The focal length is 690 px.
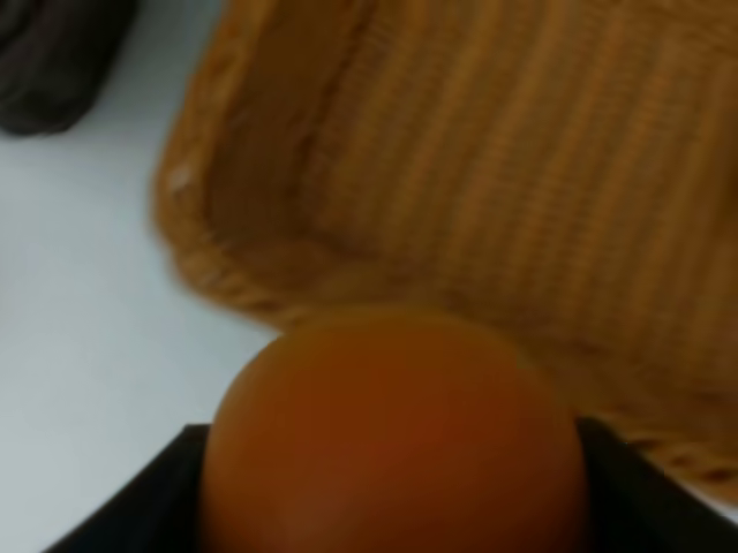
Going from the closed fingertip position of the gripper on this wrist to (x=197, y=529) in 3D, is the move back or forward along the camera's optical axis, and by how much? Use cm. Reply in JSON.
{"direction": "back", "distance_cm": 2.1}

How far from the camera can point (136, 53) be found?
0.278 m

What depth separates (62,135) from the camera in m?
0.274

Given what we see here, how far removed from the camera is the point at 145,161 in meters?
0.275

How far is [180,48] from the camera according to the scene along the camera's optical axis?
0.280 metres

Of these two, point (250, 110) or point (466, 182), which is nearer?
point (250, 110)

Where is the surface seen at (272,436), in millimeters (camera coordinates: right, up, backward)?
(-12, -20, -89)

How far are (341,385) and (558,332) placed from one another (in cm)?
18.2

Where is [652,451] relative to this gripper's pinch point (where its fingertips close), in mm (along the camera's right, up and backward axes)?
(79, -19, -86)

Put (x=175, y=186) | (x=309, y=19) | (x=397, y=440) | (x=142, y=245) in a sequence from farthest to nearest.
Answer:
(x=142, y=245)
(x=309, y=19)
(x=175, y=186)
(x=397, y=440)

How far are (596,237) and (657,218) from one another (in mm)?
26

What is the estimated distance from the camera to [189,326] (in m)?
0.268

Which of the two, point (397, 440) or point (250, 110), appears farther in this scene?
point (250, 110)

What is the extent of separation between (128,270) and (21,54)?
95 millimetres

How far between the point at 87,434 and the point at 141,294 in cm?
5.5

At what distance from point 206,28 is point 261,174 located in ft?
0.259

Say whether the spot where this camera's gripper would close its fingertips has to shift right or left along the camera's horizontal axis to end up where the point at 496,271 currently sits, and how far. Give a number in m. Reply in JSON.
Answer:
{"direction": "right", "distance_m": 0.043}

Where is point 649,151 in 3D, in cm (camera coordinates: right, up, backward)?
(10.9, 5.0, -27.1)

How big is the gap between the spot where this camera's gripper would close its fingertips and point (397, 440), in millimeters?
36

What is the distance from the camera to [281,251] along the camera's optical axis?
23.4 cm

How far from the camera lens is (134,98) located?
0.278m

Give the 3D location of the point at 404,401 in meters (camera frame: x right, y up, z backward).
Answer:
(0.005, -0.015, -0.088)

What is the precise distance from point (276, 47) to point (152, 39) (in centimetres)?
8.1

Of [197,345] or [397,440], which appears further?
[197,345]

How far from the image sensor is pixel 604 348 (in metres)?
0.257

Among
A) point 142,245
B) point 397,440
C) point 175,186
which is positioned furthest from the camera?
point 142,245

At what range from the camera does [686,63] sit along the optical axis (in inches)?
10.95
